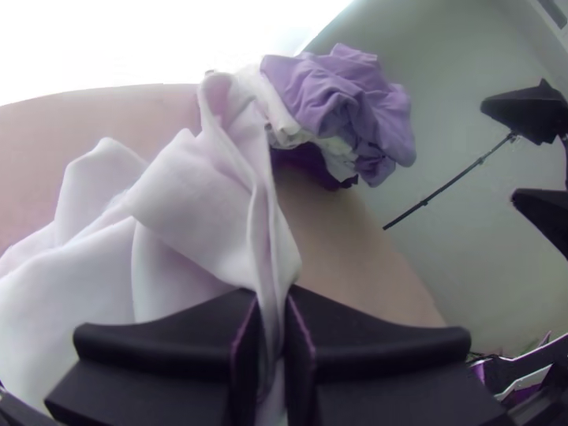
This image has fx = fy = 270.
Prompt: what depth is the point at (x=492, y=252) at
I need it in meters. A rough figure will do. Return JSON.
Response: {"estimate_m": 1.10}

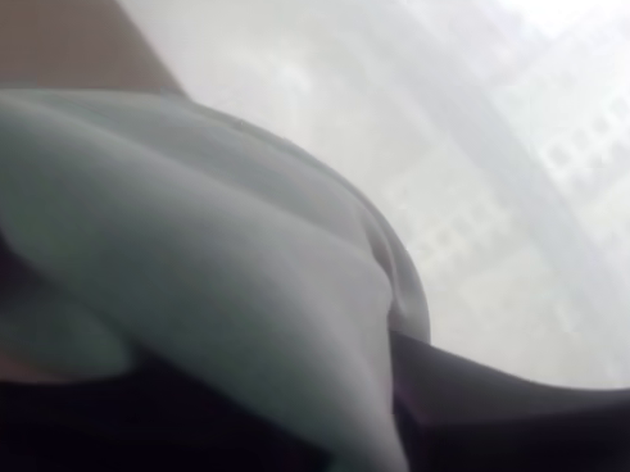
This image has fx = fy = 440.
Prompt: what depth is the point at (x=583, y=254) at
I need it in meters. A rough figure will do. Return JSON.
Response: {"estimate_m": 0.52}

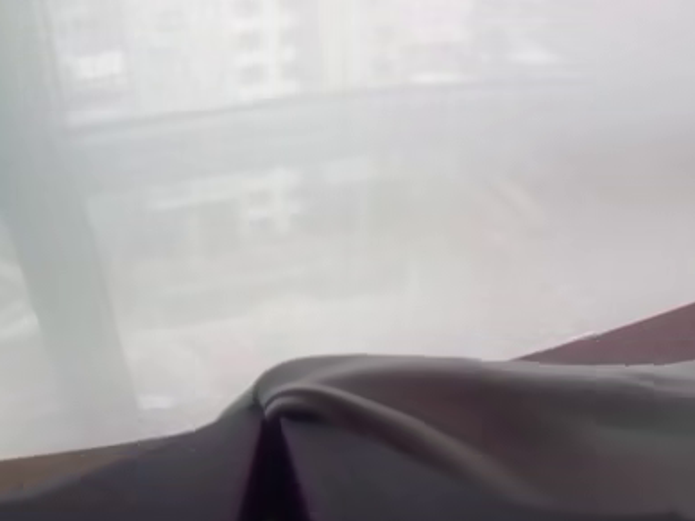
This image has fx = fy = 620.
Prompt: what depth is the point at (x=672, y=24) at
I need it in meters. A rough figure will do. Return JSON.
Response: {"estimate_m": 0.71}

